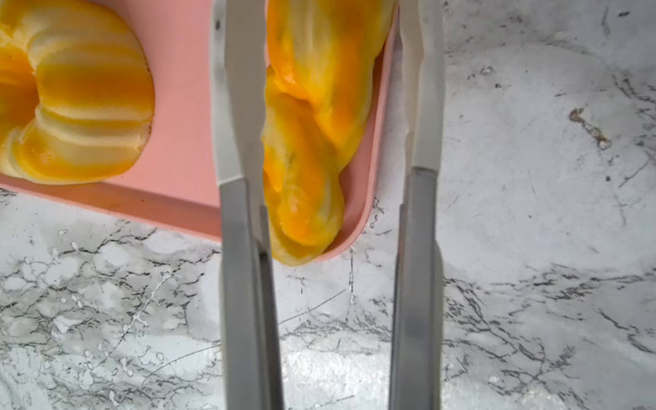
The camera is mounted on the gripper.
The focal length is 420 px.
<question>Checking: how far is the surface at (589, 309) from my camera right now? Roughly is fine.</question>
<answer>Approx. 17 centimeters.</answer>
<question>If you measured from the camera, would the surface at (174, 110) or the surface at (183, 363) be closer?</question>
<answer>The surface at (174, 110).</answer>
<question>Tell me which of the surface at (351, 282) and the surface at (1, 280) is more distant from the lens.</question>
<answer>The surface at (1, 280).</answer>
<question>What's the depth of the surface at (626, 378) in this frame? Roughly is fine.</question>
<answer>Approx. 17 centimeters.</answer>
